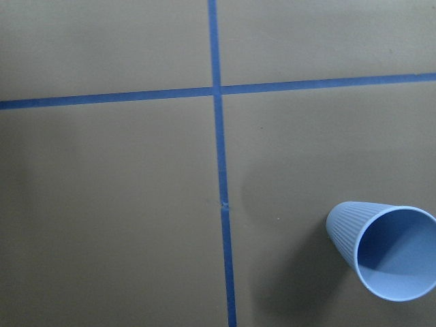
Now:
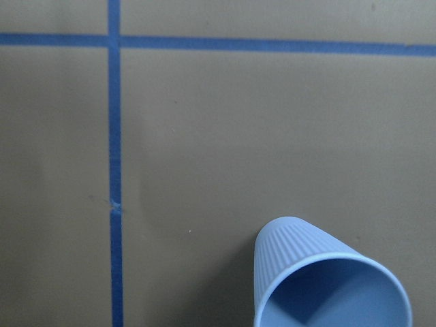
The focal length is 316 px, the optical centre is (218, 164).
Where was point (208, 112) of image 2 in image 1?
[285, 133]
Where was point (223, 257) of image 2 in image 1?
[303, 235]
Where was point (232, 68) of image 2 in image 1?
[299, 101]
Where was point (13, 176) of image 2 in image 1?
[151, 190]
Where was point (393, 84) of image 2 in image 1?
[410, 102]
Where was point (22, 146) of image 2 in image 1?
[156, 168]
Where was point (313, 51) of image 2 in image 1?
[353, 84]
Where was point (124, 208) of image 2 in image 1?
[230, 206]
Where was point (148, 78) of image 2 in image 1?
[242, 113]
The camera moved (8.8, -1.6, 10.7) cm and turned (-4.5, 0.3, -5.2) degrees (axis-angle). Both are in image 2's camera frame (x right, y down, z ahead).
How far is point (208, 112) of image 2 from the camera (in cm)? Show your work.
Same point in image 1: (285, 133)
Lens distortion: small
Corrected for the turn = (285, 133) rotated by (4.5, -0.3, 5.2) degrees = (288, 114)
Parallax in x = 288 - 208 = 80 px
Pixels from centre = 288 - 218 = 70 px
Depth = (focal length * move right - pixels from centre * move ahead) / parallax = (316 * 8.8 - 70 * 10.7) / 80 = (2780.8 - 749) / 80 = 2031.8 / 80 = 25.4 cm
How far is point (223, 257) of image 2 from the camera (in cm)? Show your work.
Same point in image 1: (303, 235)
Lens distortion: small
Corrected for the turn = (303, 235) rotated by (4.5, -0.3, 5.2) degrees = (294, 216)
Parallax in x = 294 - 223 = 71 px
Pixels from centre = 294 - 218 = 76 px
Depth = (focal length * move right - pixels from centre * move ahead) / parallax = (316 * 8.8 - 76 * 10.7) / 71 = (2780.8 - 813.2) / 71 = 1967.6 / 71 = 27.7 cm
